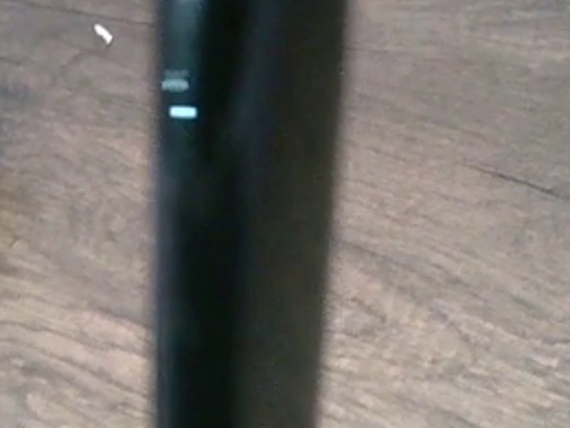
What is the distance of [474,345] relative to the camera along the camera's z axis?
12.45 inches

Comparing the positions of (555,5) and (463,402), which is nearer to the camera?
(463,402)

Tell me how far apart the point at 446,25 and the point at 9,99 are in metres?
0.225

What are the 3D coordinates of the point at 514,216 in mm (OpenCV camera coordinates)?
(83, 1, 321)

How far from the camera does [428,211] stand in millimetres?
335

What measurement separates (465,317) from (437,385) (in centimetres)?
2.7

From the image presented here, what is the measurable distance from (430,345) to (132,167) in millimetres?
160

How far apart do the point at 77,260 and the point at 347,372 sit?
0.464 feet

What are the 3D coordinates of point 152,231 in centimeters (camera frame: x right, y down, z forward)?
(-5.9, 0.8, 37.7)

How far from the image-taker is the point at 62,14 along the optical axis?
17.13 inches

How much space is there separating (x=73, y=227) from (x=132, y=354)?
0.071 m

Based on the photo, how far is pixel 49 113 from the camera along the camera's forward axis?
16.65 inches

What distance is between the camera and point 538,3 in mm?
337

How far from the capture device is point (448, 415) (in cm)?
31.4

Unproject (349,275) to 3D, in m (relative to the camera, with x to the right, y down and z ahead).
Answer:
(0.025, 0.024, 0.342)

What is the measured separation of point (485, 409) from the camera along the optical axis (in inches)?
12.18

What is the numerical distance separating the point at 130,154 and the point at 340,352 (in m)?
0.139

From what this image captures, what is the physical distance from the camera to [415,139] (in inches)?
13.52

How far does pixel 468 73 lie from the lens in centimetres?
34.1
